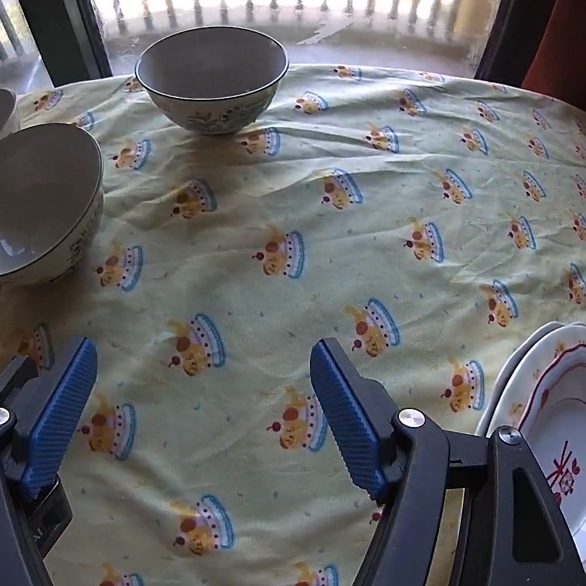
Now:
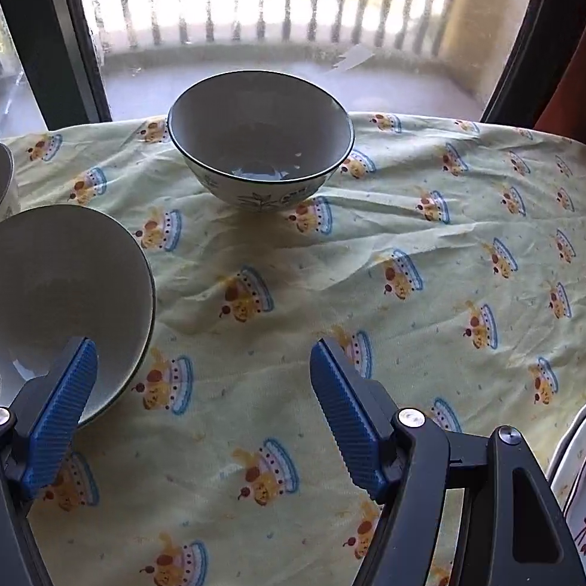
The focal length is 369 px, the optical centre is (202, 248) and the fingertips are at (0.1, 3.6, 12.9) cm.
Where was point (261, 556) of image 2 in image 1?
[186, 427]
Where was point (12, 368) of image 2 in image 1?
out of view
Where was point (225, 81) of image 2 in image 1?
[188, 34]
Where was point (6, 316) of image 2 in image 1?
out of view
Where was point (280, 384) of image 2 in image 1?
[215, 267]
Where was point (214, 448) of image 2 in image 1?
[153, 319]
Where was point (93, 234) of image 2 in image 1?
[70, 145]
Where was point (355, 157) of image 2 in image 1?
[309, 98]
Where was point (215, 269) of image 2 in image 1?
[172, 181]
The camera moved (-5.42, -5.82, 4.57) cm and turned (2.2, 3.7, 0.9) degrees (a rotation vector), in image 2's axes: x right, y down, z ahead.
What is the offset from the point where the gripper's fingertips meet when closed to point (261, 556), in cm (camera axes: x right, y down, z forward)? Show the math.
Same point in image 1: (186, 427)
Lens distortion: too large to triangulate
Estimated depth ≈ 15.2 cm
Right of the camera ≈ 3.3 cm
Down from the camera ≈ 17.3 cm
From the fingertips = (right, down, depth) - fingertips = (3.3, 17.3, 15.2) - (0.1, 3.6, 12.9) = (3.2, 13.7, 2.3) cm
Is that point where the fingertips would close? no
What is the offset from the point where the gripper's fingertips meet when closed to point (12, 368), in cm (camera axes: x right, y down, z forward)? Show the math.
Same point in image 1: out of view, so can't triangulate
Estimated depth ≈ 18.3 cm
Right of the camera ≈ -10.8 cm
Down from the camera ≈ 6.8 cm
From the fingertips = (right, down, depth) - fingertips = (-10.8, 6.8, 18.3) - (0.1, 3.6, 12.9) = (-10.9, 3.2, 5.4) cm
Is that point where the fingertips would close? no
